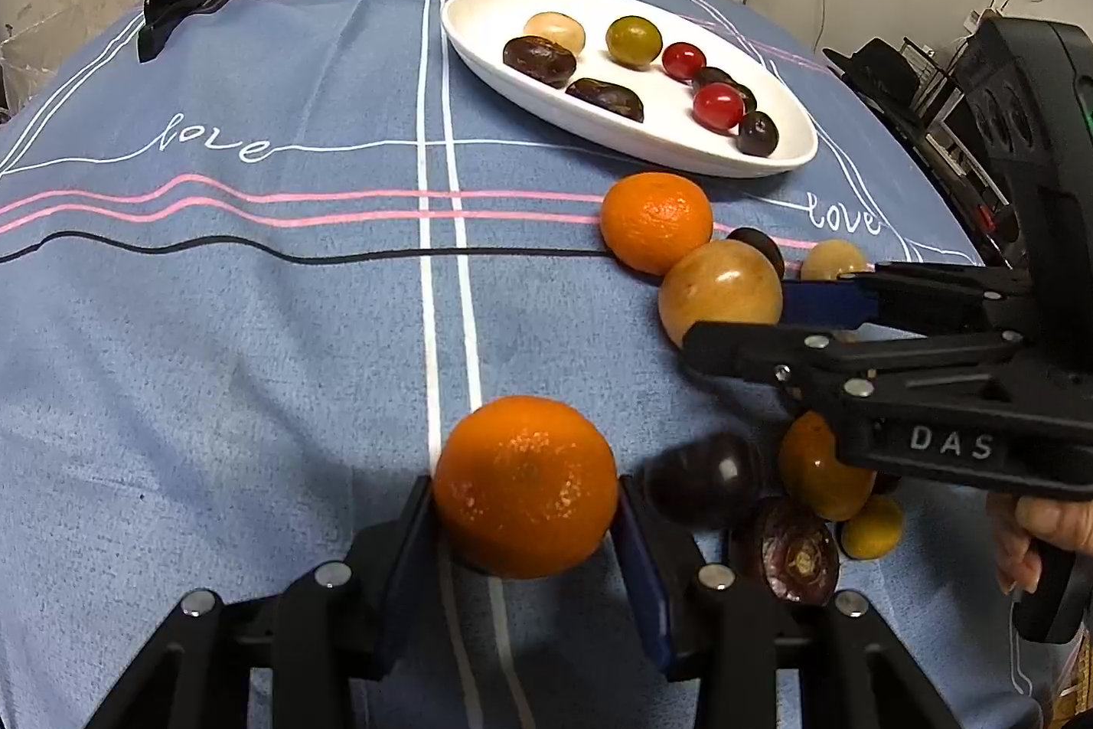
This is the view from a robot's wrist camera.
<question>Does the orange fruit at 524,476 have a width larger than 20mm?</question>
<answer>yes</answer>
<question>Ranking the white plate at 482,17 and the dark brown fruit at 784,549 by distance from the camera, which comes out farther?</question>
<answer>white plate</answer>
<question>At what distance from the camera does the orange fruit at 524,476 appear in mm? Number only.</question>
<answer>99</answer>
